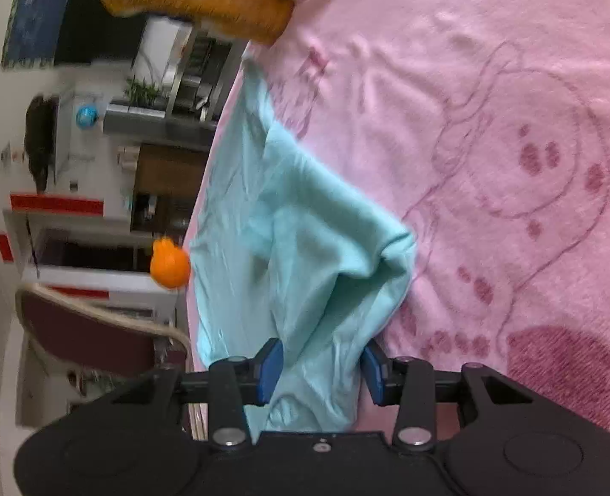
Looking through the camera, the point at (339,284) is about 17 cm away.
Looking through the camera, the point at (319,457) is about 5 cm away.
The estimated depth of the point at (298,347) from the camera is 18 cm.
